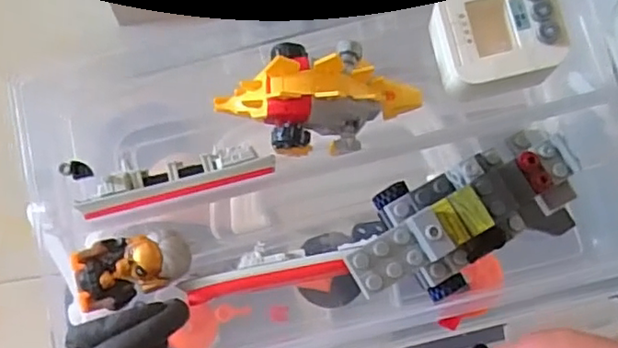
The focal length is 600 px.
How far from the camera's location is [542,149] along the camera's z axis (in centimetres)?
21.7

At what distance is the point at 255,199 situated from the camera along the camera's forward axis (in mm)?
334

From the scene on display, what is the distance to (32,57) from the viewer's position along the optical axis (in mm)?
948

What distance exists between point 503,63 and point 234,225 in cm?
17.2

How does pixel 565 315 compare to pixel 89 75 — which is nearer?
pixel 565 315

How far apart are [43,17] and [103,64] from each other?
10.9 centimetres

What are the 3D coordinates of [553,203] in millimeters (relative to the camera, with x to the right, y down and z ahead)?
(90, 11, 222)

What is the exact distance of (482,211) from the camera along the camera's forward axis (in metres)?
0.199

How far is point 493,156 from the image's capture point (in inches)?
8.66

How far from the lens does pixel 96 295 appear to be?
0.718 feet

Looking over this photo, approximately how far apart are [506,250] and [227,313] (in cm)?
13.1

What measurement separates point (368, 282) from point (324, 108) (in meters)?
0.066

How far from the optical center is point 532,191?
0.214 meters

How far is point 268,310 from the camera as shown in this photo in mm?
260

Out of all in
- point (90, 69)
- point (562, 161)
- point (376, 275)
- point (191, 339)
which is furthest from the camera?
point (90, 69)

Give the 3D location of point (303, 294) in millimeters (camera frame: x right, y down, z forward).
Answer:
(-3, 51, 258)

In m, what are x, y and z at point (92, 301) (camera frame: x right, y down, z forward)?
(-0.079, 0.047, 0.221)

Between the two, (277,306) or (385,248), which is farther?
(277,306)

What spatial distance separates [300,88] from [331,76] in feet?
0.038

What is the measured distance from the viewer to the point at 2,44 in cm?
94.9

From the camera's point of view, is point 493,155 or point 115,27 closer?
point 493,155

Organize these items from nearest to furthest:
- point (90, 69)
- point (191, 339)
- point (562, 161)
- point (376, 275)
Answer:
point (376, 275), point (562, 161), point (191, 339), point (90, 69)

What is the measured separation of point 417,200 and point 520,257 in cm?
9.7
